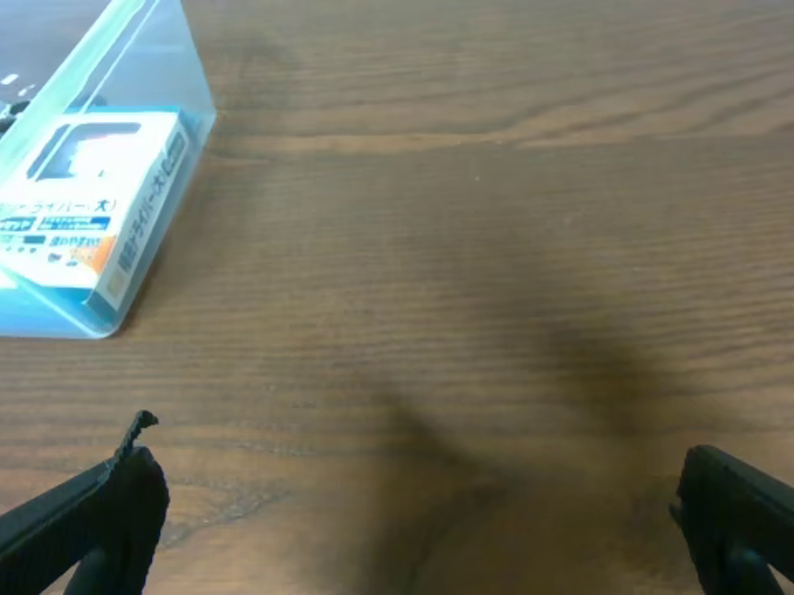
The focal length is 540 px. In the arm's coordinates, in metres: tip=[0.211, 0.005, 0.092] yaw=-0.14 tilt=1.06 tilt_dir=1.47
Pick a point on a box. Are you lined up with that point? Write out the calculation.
Box: pixel (76, 215)
Where the gripper would land if it went straight down: (438, 581)
Offset right in the image ≈ -0.164 m
Offset up in the image ≈ 0.145 m
Image right, in the arm's axes = (cos(yaw), sin(yaw)) = (cos(-0.14), sin(-0.14)) = (0.990, -0.140)
Image up, in the arm's axes = (-sin(yaw), cos(yaw)) = (0.140, 0.990)
Move = offset right × image right + offset up × image up = -0.164 × (0.990, -0.140) + 0.145 × (0.140, 0.990) = (-0.142, 0.167) m
Goal = tip + move = (0.211, 0.005) + (-0.142, 0.167) = (0.069, 0.172) m
Length of the move = √((-0.142)² + 0.167²) = 0.219 m
Lined up (within 0.02 m)? 0.219 ≥ 0.02, so no
